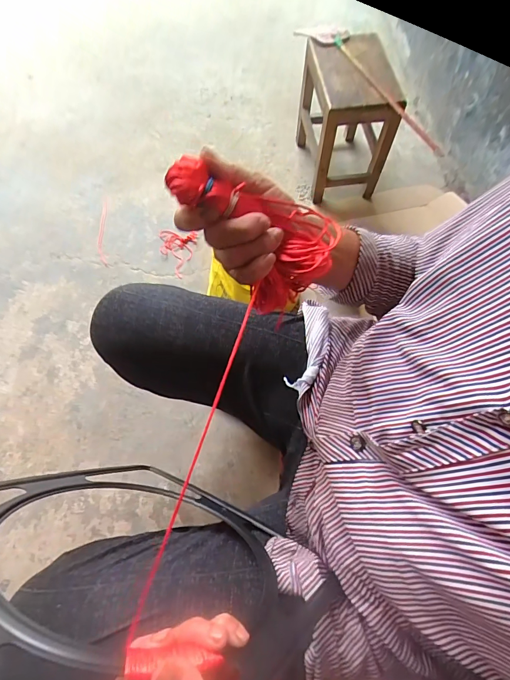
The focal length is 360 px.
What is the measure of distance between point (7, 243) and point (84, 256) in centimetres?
24.0

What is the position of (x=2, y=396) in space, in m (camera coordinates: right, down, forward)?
(-0.596, 0.134, 0.857)

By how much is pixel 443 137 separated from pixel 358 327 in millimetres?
833

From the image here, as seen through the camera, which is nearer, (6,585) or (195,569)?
(195,569)

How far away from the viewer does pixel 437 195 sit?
3.398 ft

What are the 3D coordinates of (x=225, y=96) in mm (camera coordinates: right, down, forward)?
(-95, -798, 1193)

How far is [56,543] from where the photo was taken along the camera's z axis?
742 mm

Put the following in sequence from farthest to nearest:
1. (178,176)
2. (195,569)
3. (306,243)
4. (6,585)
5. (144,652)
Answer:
(6,585) > (195,569) > (306,243) > (178,176) > (144,652)

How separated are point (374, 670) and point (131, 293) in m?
0.502

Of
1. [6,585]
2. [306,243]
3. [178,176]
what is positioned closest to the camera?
[178,176]

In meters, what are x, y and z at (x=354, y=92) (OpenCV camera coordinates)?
(0.215, -0.535, 0.786)

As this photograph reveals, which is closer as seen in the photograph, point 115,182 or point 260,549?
point 260,549

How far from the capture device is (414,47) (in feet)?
3.855

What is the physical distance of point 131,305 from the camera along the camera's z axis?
0.498 meters

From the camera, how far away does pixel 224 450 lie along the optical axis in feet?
2.654

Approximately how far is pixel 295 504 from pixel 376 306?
0.251m

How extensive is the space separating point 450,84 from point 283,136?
1.494ft

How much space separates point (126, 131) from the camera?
113.3cm

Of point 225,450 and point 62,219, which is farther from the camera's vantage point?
point 62,219

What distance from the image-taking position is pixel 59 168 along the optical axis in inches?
42.99

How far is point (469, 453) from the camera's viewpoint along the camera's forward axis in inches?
9.70

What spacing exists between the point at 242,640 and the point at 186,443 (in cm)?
59.1

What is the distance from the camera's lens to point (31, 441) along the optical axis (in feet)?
2.711
